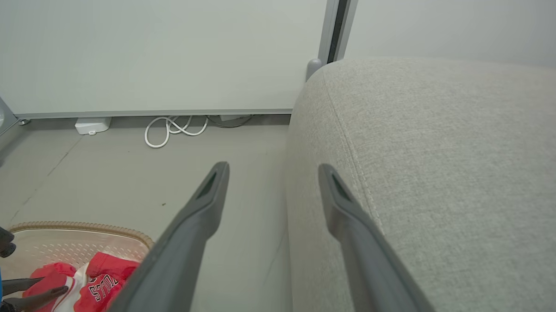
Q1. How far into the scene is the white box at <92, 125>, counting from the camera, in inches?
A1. 27.9

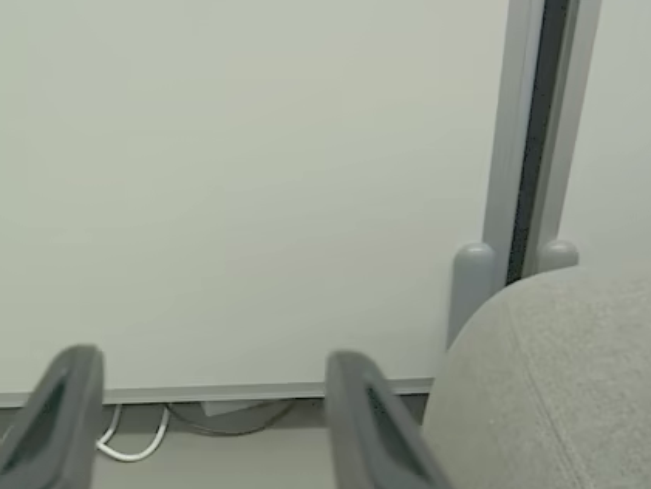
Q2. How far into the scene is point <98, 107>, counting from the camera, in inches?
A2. 26.9

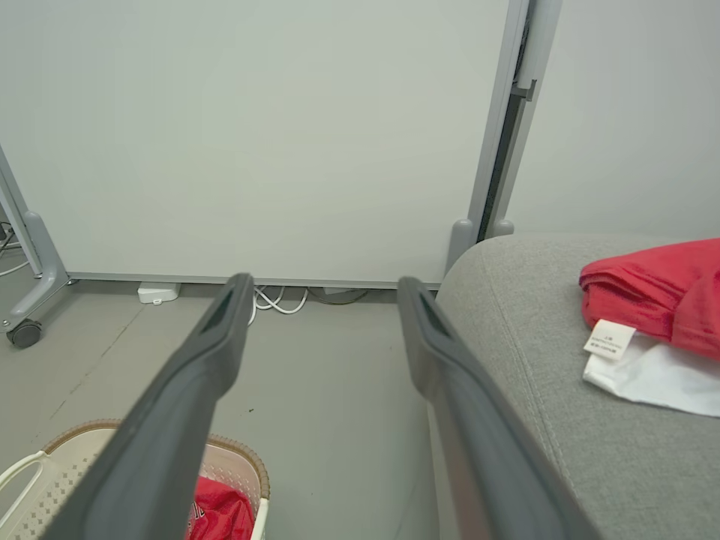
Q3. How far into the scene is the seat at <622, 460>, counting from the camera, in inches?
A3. 9.0

